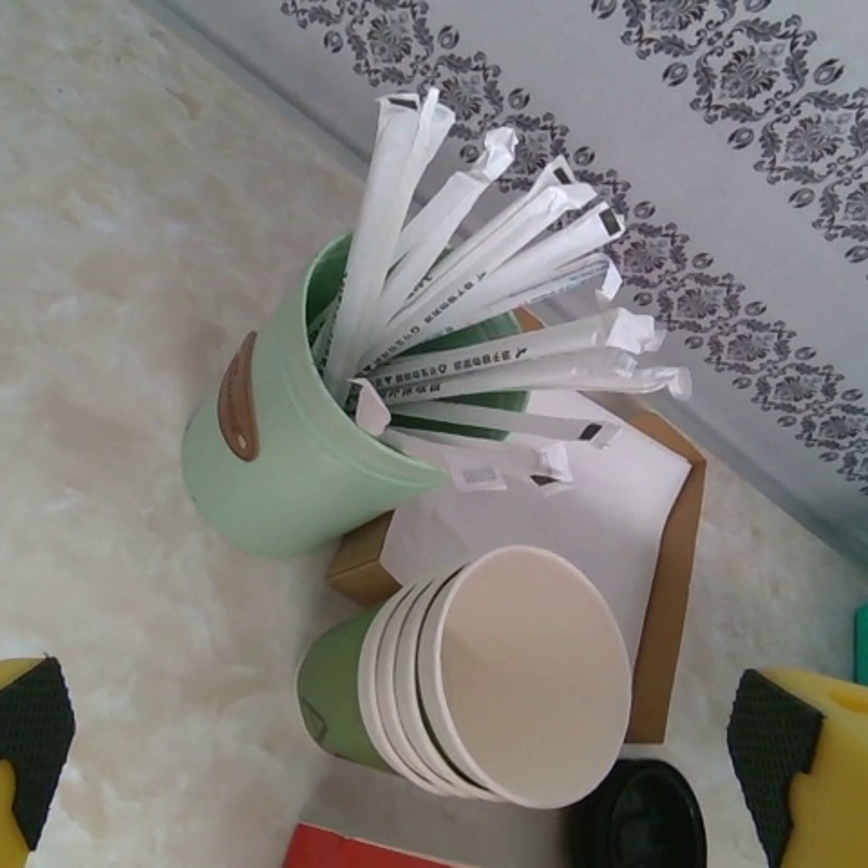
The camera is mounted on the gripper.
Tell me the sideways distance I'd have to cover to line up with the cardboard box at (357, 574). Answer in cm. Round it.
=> 2cm left.
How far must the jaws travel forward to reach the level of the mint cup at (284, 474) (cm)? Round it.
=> 19cm.
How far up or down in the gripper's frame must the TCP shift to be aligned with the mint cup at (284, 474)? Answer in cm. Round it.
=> 7cm down.
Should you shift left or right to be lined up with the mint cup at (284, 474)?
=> Left.
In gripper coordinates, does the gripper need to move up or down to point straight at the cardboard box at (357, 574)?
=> Down.
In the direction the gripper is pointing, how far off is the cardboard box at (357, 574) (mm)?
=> 230mm.
